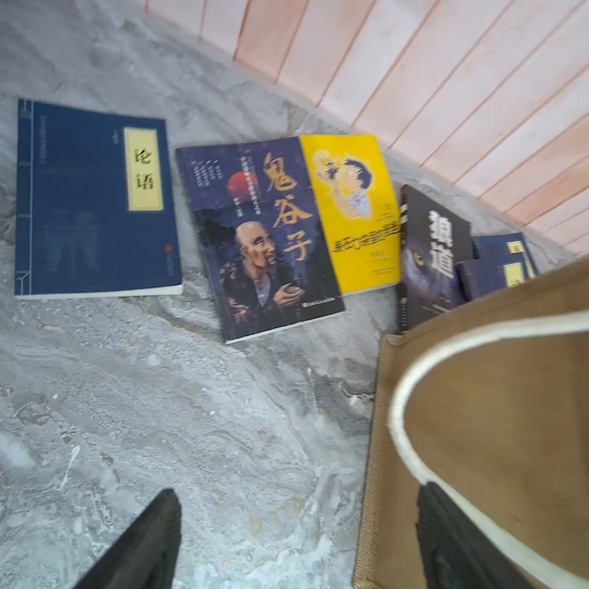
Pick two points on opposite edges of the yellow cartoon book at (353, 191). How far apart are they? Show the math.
Real size ≈ 20.7 cm
Edges: (339, 135), (379, 287)
Size in the image = sqrt((379 - 339)^2 + (287 - 135)^2) = 157 px
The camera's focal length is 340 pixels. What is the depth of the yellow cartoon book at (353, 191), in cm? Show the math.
Depth = focal length * real size / size in the image = 340 * 20.7 / 157 = 44.8 cm
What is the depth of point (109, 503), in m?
0.262
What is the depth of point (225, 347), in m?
0.335
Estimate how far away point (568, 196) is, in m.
0.612
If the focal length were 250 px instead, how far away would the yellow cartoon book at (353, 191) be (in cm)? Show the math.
Depth = focal length * real size / size in the image = 250 * 20.7 / 157 = 33.0 cm
